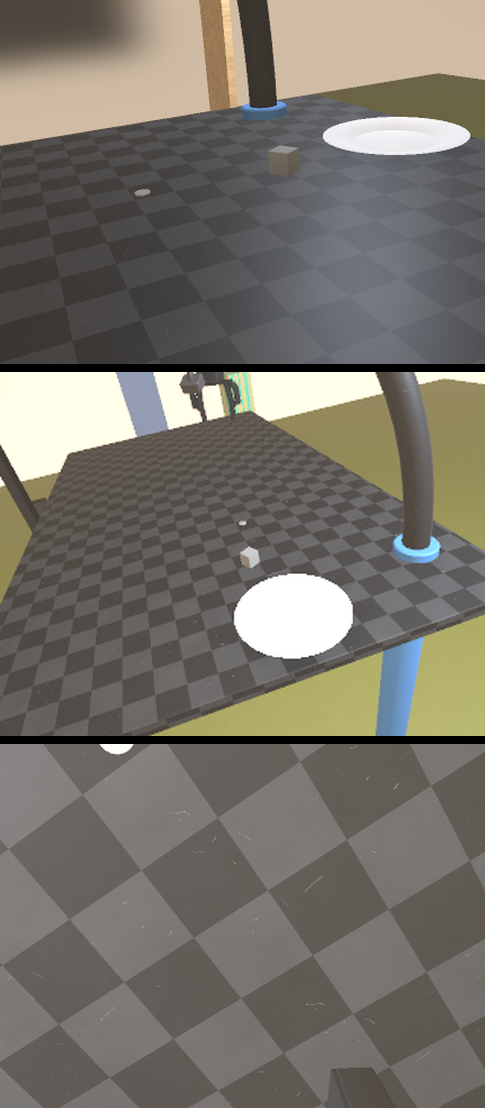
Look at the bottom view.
The straight-line distance between the surface at (452, 1097) and the surface at (21, 747) is 14.2 inches.
Comparing the surface at (67, 803) and the surface at (452, 1097), the smaller distance from the camera belongs to the surface at (67, 803).
Ranking the surface at (220, 1045) and the surface at (21, 747) by depth, the farther comes out as the surface at (220, 1045).
Between the surface at (232, 813) and the surface at (325, 1081), the more distant from the lens is the surface at (325, 1081).
The estimated depth of the surface at (62, 990) from the camera is 15.9 inches.
The Euclidean distance from the surface at (325, 1081) to the surface at (232, 813) measures 7.8 inches.
The actual distance between the surface at (67, 803) and the surface at (62, 990) is close to 4.6 inches.
